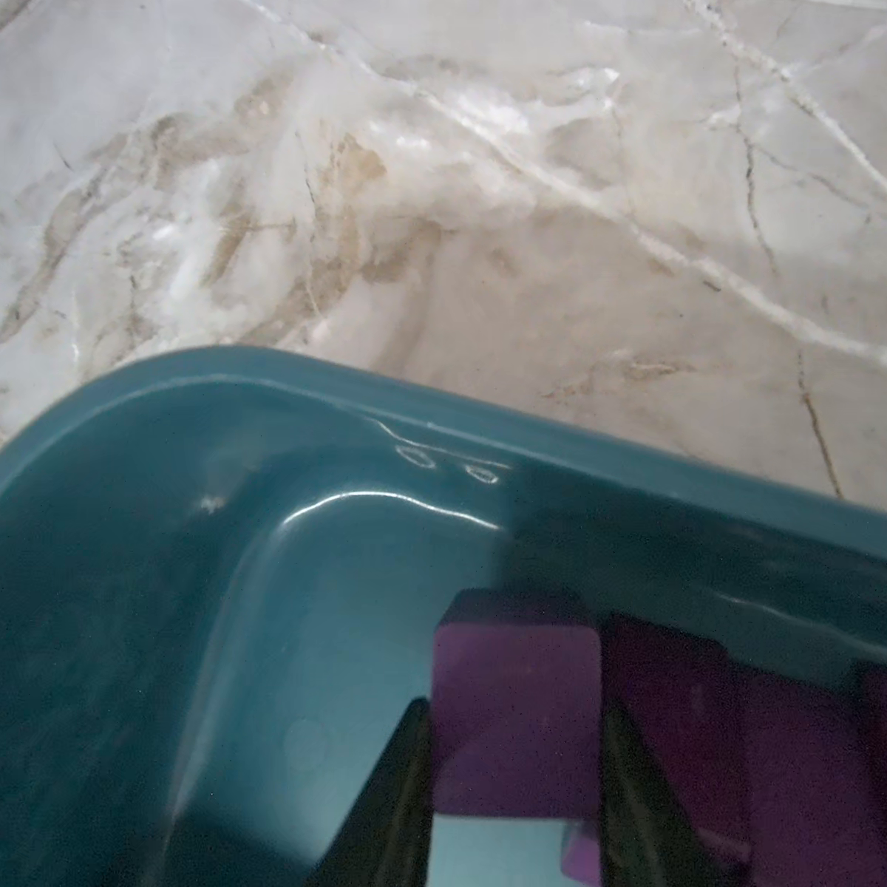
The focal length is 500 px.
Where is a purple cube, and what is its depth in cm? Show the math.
Position in the image: (515, 661)
Edge pixels: (429, 701), (601, 708)
Apparent size = √((601 − 429)² + (708 − 701)²) = 172 px
Physical size ≈ 3.1 cm
Depth = focal length × physical size ÷ apparent size = 500 × 3.1 ÷ 172 = 9.0 cm
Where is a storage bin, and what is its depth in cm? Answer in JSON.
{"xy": [125, 460], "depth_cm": 9.0}
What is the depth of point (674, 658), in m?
0.117
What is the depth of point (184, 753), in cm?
13.0
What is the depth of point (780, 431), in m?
0.130
